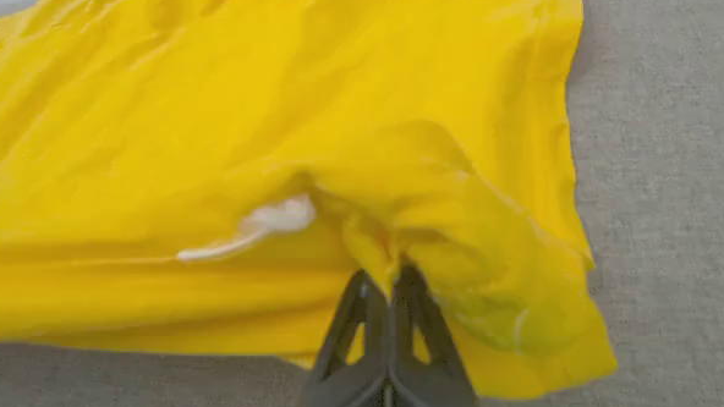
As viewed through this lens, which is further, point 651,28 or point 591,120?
point 651,28

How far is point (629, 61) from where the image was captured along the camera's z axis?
24.6 cm

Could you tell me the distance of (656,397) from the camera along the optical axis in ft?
0.514

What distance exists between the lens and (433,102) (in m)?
0.232

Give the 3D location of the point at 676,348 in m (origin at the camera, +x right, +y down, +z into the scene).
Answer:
(0.087, 0.041, 0.163)

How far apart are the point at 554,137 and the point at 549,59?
0.042 m

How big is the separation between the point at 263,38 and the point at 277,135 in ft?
0.251

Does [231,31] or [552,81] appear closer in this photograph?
[552,81]

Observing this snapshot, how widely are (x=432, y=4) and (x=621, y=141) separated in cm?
12.6

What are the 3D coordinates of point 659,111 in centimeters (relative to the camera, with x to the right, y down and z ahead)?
(11.2, -3.4, 22.2)

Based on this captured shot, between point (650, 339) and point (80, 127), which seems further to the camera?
point (80, 127)

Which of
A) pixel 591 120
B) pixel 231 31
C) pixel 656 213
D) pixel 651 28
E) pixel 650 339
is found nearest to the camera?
pixel 650 339

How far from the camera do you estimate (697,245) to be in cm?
18.1

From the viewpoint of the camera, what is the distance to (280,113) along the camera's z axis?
0.251 m

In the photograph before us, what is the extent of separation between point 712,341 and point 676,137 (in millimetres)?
81

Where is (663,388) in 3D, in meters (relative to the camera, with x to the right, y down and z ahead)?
(0.081, 0.050, 0.158)

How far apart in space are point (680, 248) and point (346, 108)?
0.445 feet

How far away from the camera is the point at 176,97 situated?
0.936ft

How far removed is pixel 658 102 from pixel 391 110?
0.102 metres

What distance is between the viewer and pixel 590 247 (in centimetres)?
18.6

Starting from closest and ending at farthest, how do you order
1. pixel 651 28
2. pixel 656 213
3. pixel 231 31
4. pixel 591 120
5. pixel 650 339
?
pixel 650 339, pixel 656 213, pixel 591 120, pixel 651 28, pixel 231 31

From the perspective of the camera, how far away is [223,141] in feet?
0.812

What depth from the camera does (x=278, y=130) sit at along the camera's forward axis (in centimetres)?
24.7
